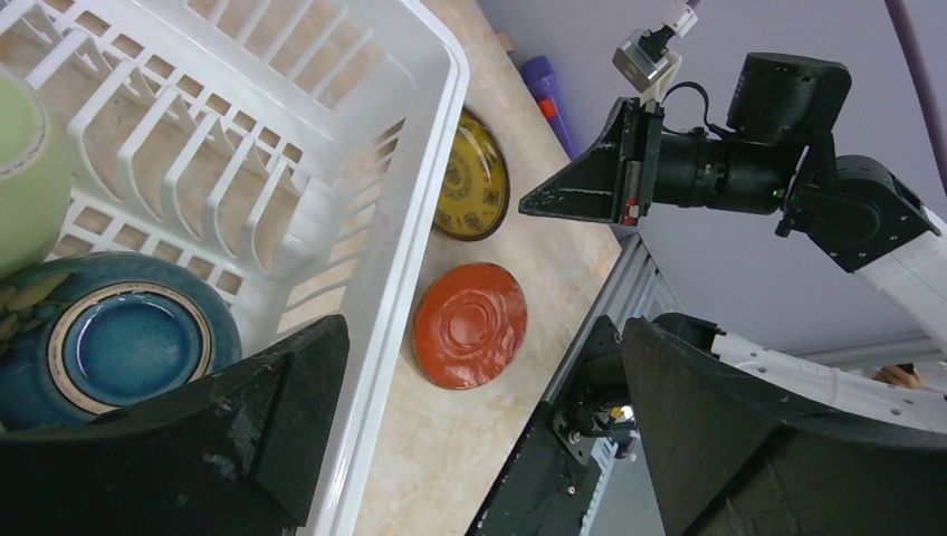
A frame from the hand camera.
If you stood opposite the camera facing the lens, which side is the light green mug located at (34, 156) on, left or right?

right

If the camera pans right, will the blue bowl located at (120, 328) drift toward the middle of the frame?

no

